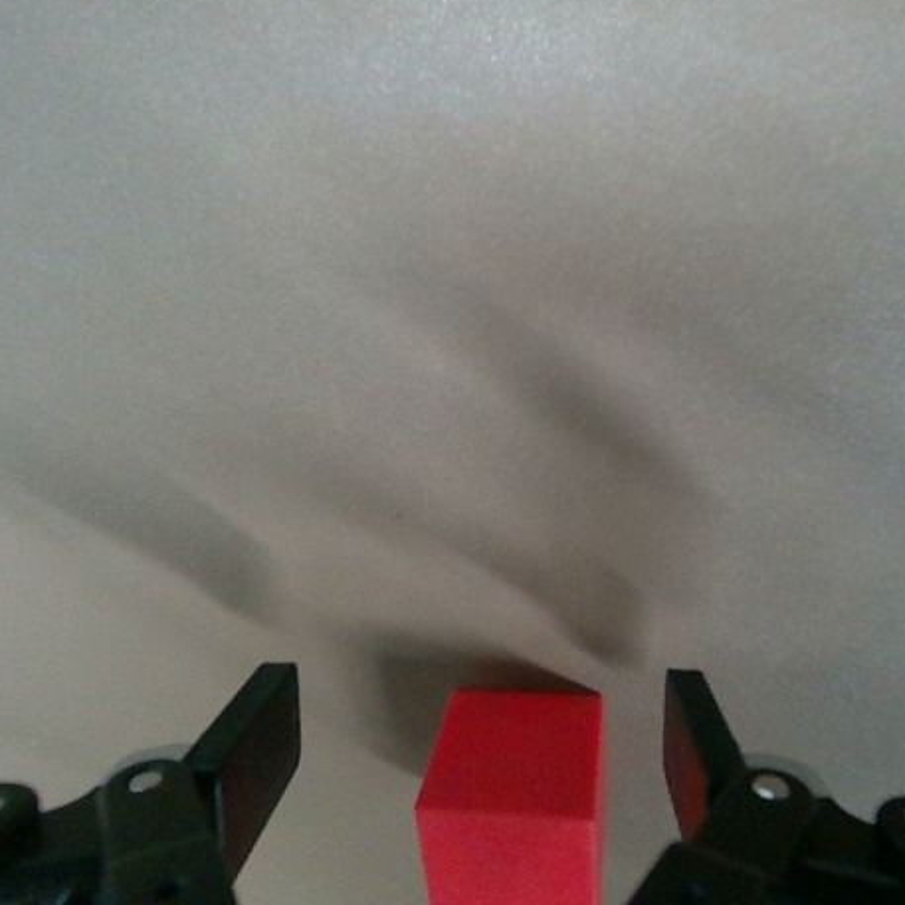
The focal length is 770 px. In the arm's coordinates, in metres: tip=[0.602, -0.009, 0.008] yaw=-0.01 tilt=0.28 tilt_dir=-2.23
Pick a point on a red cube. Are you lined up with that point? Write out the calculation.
Red cube: pixel (513, 797)
Spot straight below the gripper: (480, 728)
Gap right in the picture ≈ 0.013 m
Gap up in the picture ≈ 0.008 m (as if seen from straight overhead; perspective puts the point's pixel below the landing spot)
Picture right, in the arm's axes = (cos(yaw), sin(yaw)) = (cos(-0.01), sin(-0.01)) = (1.000, -0.010)
Picture up, in the arm's axes = (-sin(yaw), cos(yaw)) = (0.010, 1.000)
Move = gap right * picture right + gap up * picture up = 0.013 * (1.000, -0.010) + 0.008 * (0.010, 1.000) = (0.013, 0.008) m
Goal = tip + move = (0.602, -0.009) + (0.013, 0.008) = (0.615, -0.001) m
Distance to move = sqrt(0.013^2 + 0.008^2) = 0.015 m
Lined up (within 0.02 m)? 0.015 < 0.02, so yes
